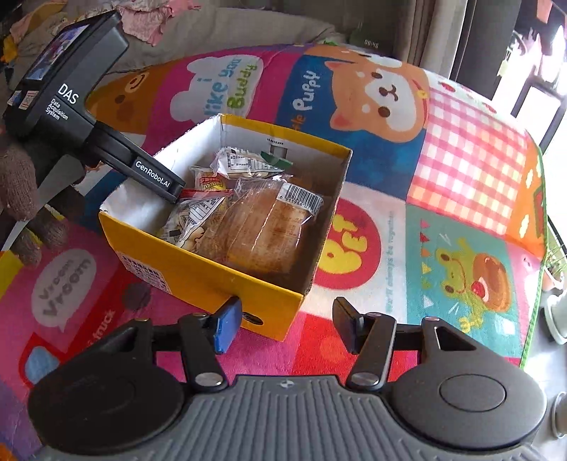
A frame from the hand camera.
(1) In three-dimensional space, how far apart are the blanket located at 443,213 and the bread pack located at 262,234?
A: 17 inches
B: 12 inches
C: 24 inches
D: 33 inches
Solution: B
(2) In three-dimensional space, how far apart are the yellow cardboard box located at 213,284 and point 281,360?
A: 2 inches
B: 4 inches
Solution: B
(3) In three-dimensional space, how far apart are point 176,143 and point 80,372?
A: 14 inches
B: 8 inches
C: 3 inches
D: 5 inches
Solution: B
(4) In three-dimensional space, how far apart are point 202,177 and point 420,312?
A: 6 inches
B: 4 inches
C: 10 inches
Solution: C
